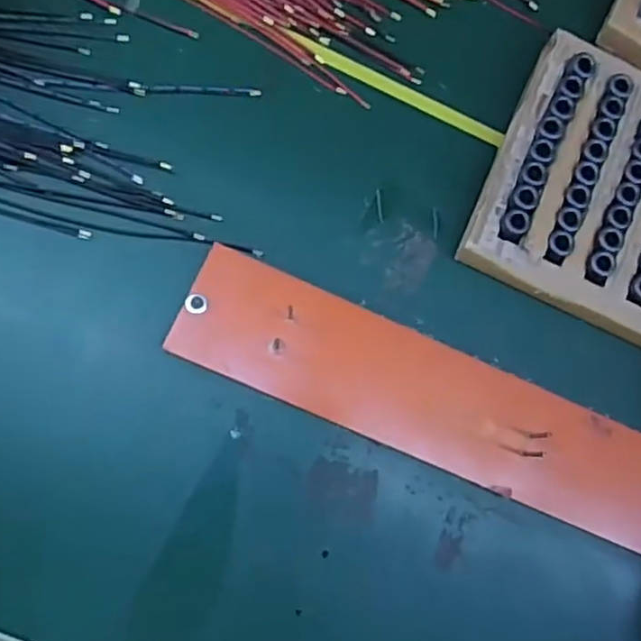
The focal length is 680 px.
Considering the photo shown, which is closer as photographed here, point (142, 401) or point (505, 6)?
point (142, 401)

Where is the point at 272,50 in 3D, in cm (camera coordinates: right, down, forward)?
(-2.9, -18.0, 46.2)

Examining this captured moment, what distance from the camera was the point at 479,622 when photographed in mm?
418

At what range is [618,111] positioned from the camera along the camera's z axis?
0.44 m

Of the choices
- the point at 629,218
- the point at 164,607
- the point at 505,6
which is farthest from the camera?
the point at 505,6

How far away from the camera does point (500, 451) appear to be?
0.42 meters

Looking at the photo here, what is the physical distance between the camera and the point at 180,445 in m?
0.42

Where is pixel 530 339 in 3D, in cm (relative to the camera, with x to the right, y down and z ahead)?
(14.0, 1.3, 43.8)

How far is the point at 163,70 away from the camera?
455mm

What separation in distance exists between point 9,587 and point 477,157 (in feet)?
1.26

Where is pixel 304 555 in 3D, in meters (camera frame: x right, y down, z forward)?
(-0.008, 0.142, 0.413)

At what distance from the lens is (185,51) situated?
45.8cm

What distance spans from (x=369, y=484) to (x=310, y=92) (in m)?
0.26

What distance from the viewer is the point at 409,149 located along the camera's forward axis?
0.46m

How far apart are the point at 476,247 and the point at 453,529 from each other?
178mm

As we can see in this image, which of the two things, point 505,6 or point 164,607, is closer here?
point 164,607

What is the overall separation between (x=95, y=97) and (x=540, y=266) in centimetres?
29.9

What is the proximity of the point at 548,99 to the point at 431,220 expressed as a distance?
4.46 inches

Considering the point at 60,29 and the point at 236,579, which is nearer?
the point at 236,579

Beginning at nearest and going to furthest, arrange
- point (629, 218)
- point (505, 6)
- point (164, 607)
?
point (164, 607)
point (629, 218)
point (505, 6)

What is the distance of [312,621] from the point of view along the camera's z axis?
1.344 ft

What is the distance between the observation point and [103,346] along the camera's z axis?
0.43m

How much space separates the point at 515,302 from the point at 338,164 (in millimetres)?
148
